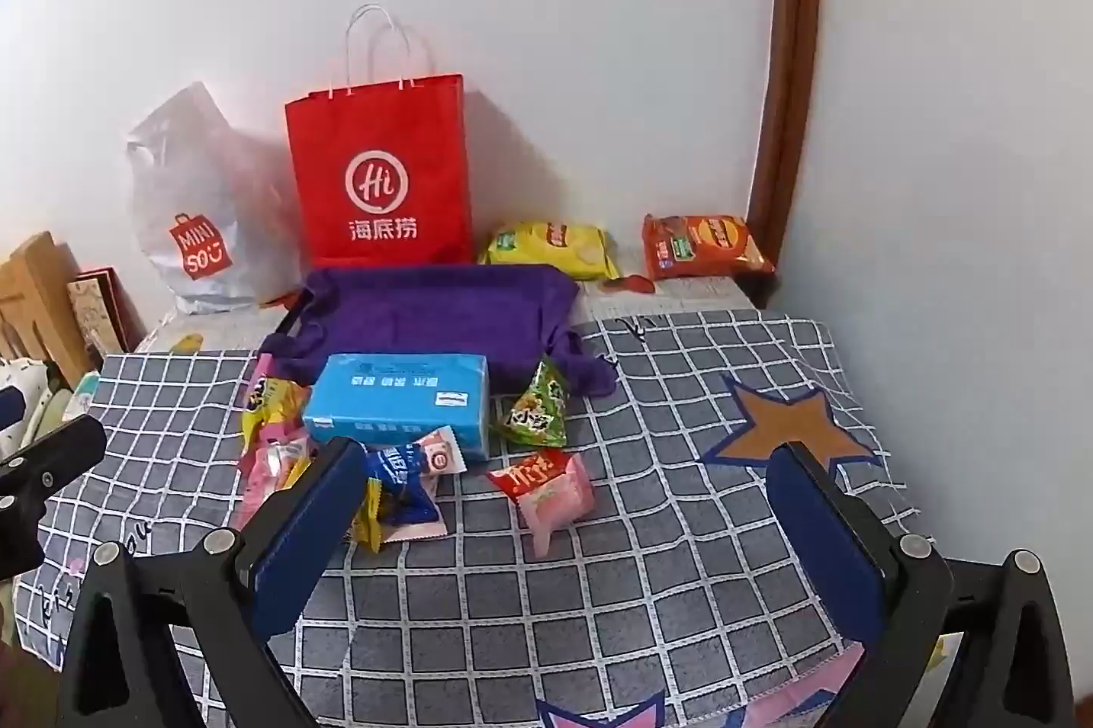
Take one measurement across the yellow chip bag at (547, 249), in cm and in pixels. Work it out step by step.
Actual size ≈ 16.5 cm
Edges: (489, 245), (608, 254)
Apparent size = sqrt((608 - 489)^2 + (254 - 245)^2) = 119 px
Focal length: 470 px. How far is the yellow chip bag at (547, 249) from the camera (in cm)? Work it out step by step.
Depth = focal length * actual size / apparent size = 470 * 16.5 / 119 = 65.2 cm
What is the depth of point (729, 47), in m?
0.598
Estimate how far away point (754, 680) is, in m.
0.218
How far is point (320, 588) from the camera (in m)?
0.260
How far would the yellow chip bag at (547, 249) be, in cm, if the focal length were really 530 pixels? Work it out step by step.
Depth = focal length * actual size / apparent size = 530 * 16.5 / 119 = 73.5 cm
